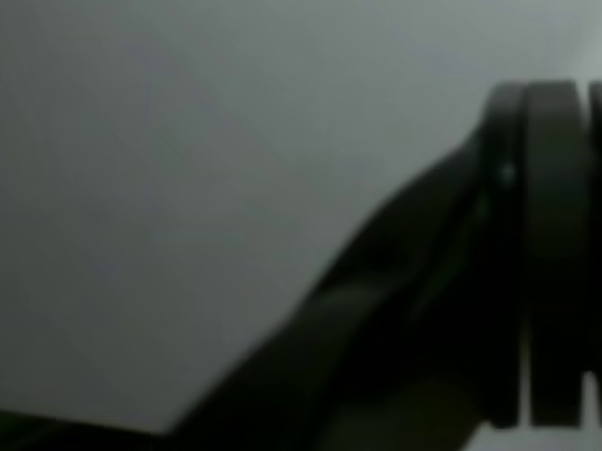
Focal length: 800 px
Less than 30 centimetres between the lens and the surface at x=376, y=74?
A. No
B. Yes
B.
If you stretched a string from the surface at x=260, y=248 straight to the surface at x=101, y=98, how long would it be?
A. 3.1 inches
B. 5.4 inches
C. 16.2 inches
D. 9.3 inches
A.
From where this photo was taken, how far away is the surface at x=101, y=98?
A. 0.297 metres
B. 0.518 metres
A.
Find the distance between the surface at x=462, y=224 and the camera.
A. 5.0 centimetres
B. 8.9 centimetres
B.
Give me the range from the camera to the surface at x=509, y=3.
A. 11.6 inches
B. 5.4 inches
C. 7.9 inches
C.
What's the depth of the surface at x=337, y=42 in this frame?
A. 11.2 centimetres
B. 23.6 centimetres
B.
